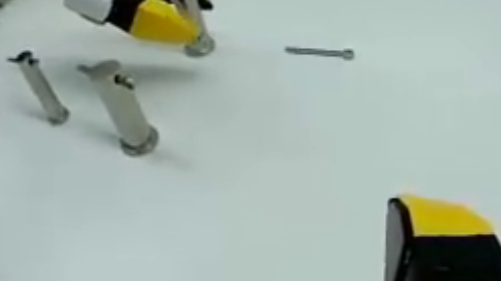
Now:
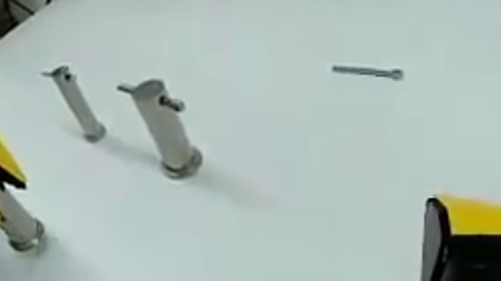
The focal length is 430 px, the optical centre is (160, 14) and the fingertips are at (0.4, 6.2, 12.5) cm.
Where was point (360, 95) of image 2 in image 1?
[314, 77]
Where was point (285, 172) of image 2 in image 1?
[238, 149]
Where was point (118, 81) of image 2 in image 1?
[77, 62]
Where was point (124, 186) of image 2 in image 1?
[81, 165]
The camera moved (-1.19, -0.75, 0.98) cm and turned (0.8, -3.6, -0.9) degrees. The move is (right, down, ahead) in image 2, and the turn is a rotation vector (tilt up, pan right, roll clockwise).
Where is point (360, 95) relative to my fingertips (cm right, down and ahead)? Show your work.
In image 1: (314, 77)
Lens distortion: too large to triangulate
Estimated depth ≈ 26.0 cm
Right of the camera ≈ 13.3 cm
Down from the camera ≈ 5.4 cm
From the fingertips = (right, down, depth) - fingertips = (13.3, 5.4, 26.0) - (0.4, 6.2, 12.5) = (12.9, -0.8, 13.5) cm
Between the fingers? no
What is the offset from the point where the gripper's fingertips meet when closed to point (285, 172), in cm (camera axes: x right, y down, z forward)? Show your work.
In image 1: (238, 149)
Lens distortion: too large to triangulate
Estimated depth ≈ 22.9 cm
Right of the camera ≈ 7.2 cm
Down from the camera ≈ 9.1 cm
From the fingertips = (right, down, depth) - fingertips = (7.2, 9.1, 22.9) - (0.4, 6.2, 12.5) = (6.8, 2.9, 10.4) cm
Between the fingers? no
